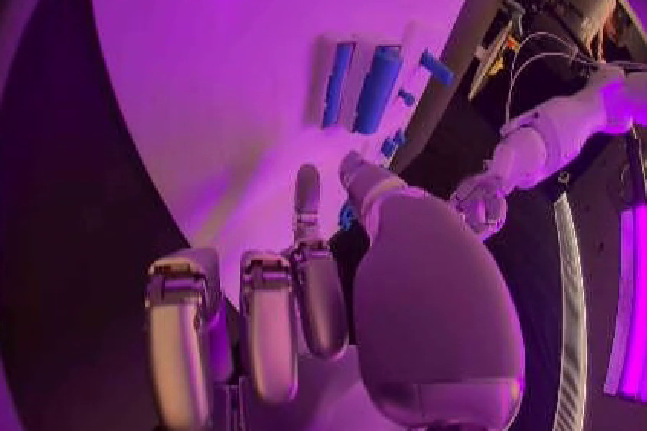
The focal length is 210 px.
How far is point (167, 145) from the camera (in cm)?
7.4
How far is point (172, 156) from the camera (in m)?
0.079
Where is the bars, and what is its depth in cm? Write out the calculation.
Position in the image: (377, 89)
Edge pixels: (361, 134), (392, 46)
Apparent span = sqrt((392 - 361)^2 + (134 - 46)^2) = 93 px
Actual span: about 6.5 cm
Distance = focal length * actual span / apparent span = 210 * 6.5 / 93 = 14.7 cm
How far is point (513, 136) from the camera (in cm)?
28.1
